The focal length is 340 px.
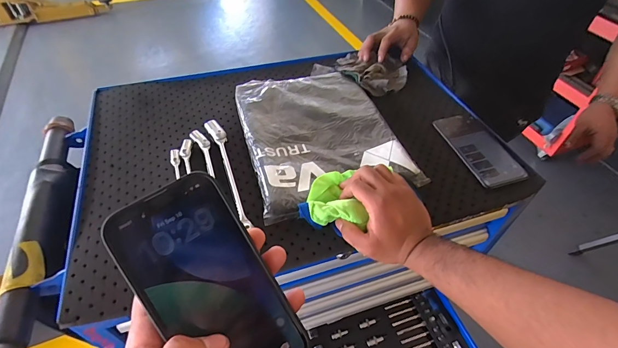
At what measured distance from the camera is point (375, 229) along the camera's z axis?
417mm

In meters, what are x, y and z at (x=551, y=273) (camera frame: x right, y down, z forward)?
(1.125, 0.464, 1.564)

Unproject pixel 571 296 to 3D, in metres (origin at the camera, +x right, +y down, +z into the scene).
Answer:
(0.217, 0.101, 0.278)

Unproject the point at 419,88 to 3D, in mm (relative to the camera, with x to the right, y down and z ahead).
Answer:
(232, -179, 704)

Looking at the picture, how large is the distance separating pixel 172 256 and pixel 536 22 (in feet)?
3.291

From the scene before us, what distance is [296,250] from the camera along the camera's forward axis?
1.436 feet

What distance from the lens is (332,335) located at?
0.739 meters

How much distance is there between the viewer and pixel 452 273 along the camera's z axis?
36.0cm

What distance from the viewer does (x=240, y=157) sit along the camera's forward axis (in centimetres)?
54.7

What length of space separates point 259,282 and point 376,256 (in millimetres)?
224

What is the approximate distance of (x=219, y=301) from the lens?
0.217 meters

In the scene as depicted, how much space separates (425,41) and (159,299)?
1071mm

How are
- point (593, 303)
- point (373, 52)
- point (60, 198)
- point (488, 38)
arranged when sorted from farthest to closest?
point (488, 38), point (373, 52), point (60, 198), point (593, 303)

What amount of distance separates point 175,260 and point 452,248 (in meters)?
0.306

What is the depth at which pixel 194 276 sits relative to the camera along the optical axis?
0.698 feet

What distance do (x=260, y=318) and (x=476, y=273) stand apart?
232 millimetres

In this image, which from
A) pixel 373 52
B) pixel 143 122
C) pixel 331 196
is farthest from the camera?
pixel 373 52

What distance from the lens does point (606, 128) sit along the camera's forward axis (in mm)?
731

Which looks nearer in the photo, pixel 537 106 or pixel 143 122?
pixel 143 122

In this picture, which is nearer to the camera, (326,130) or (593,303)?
(593,303)

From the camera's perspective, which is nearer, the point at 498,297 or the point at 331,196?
the point at 498,297

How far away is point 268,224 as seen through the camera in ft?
1.498

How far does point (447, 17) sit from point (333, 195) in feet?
2.672
